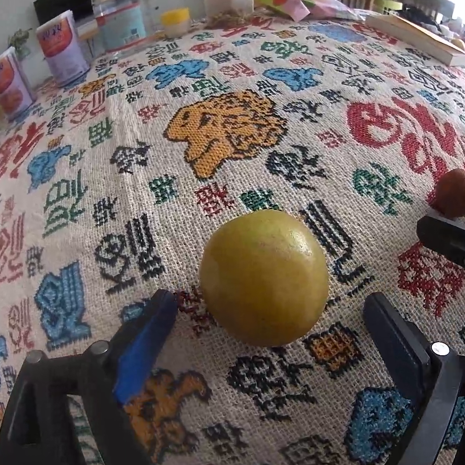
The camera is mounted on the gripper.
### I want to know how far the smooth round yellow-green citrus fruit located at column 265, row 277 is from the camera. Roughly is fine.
Depth: 0.08 meters.

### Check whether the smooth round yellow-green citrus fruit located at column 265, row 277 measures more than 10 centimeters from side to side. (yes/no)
No

